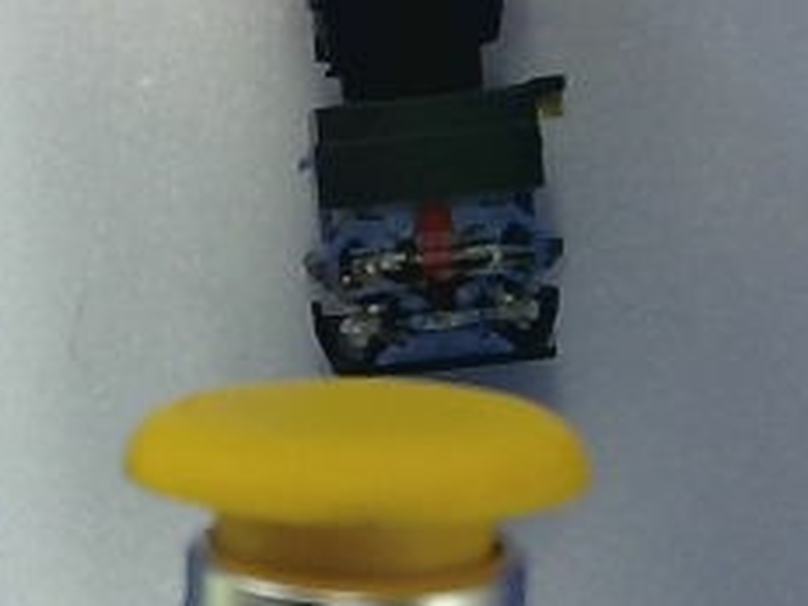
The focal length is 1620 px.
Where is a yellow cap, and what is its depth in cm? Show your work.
Position in the image: (341, 481)
Edges: (138, 483), (585, 483)
Span in pixels = 585 − 138 = 447 px
Real span ≈ 4.2 cm
Distance = focal length × real span / span in pixels = 1620 × 4.2 / 447 = 15.2 cm
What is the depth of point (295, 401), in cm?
15.7
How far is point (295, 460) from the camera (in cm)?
14.4
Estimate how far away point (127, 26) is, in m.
0.26
